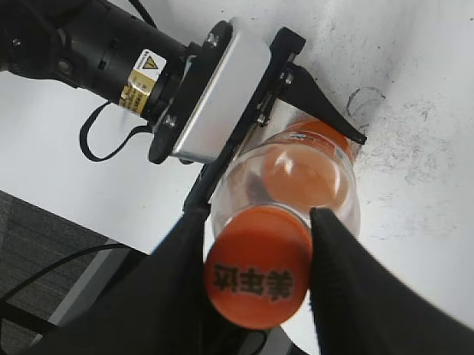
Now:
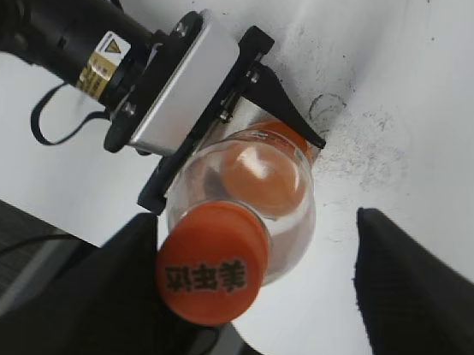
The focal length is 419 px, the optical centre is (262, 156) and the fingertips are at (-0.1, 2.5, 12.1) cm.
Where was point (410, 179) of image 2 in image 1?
[458, 169]
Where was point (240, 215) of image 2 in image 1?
[284, 219]
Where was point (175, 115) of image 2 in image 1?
[214, 122]
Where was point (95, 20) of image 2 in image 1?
[131, 41]
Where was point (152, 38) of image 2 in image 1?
[186, 51]
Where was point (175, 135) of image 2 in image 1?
[215, 142]
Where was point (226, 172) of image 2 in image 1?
[267, 176]
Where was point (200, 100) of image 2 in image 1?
[237, 106]
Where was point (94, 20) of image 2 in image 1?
[130, 41]
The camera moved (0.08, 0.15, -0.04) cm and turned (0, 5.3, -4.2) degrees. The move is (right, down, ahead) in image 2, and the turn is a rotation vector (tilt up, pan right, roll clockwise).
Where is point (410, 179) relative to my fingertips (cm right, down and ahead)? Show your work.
In image 1: (458, 169)
Lens distortion: small
Without the rotation = (458, 169) rotated by (0, -5.3, 4.2) degrees = (411, 181)
Shift in y = 181 - 179 = 2 px, too small to triangulate
Depth by eye: about 33.3 cm
Right of the camera: about 11.6 cm
Down from the camera: about 1.8 cm
Offset = (right, down, depth) - fingertips = (11.6, 1.8, 33.3) - (-0.1, 2.5, 12.1) = (11.7, -0.7, 21.2) cm
Between the fingers? no
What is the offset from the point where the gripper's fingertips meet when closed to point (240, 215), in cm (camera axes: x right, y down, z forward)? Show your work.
In image 1: (284, 219)
Lens distortion: small
Without the rotation = (284, 219) rotated by (0, -5.3, 4.2) degrees = (241, 219)
Shift in y = 219 - 215 = 4 px, too small to triangulate
Depth by eye: about 11.3 cm
Right of the camera = (x - centre x) * depth / focal length = (240 - 262) * 11.3 / 419 = -0.6 cm
Down from the camera = (y - centre y) * depth / focal length = (215 - 156) * 11.3 / 419 = 1.6 cm
Offset = (right, down, depth) - fingertips = (-0.6, 1.6, 11.3) - (-0.1, 2.5, 12.1) = (-0.5, -0.9, -0.8) cm
Between the fingers? maybe
